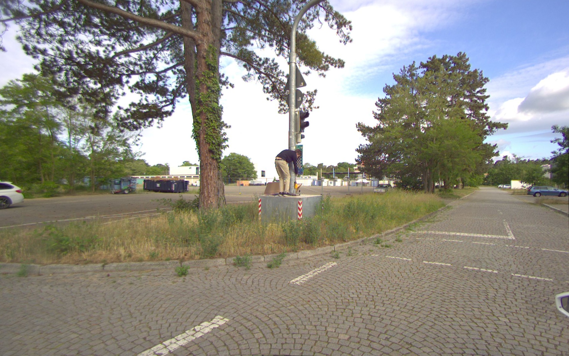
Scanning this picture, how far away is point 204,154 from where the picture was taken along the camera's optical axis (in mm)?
9756

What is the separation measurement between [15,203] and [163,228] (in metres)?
15.7

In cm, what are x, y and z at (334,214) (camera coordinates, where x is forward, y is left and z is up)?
(936, -154, -105)

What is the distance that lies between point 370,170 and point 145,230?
38863mm

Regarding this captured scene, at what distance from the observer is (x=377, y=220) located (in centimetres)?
916

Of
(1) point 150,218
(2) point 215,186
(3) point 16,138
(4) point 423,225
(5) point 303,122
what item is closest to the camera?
(5) point 303,122

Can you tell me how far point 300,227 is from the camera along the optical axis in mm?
6583

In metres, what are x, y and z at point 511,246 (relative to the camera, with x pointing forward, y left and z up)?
(6.90, -5.32, -1.51)

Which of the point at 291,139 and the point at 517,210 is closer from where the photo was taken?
the point at 291,139

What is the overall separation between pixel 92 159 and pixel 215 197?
2267cm

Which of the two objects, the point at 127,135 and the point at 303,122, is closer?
the point at 303,122

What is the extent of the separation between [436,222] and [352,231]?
548 cm

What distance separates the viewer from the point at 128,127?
15.3 m

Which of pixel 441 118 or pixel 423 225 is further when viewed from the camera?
pixel 441 118

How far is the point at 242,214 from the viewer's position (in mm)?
8204

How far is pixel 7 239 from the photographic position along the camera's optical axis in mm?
6179

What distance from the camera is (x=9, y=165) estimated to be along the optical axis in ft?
68.3

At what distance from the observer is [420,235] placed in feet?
28.6

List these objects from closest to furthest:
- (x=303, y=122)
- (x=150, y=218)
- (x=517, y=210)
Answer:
(x=303, y=122), (x=150, y=218), (x=517, y=210)

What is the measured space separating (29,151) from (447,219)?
28747 mm

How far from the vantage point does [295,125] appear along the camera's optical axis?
8.86 metres

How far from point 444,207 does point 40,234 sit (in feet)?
64.4

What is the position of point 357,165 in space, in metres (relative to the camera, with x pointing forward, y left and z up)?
(43.06, -10.44, 2.06)
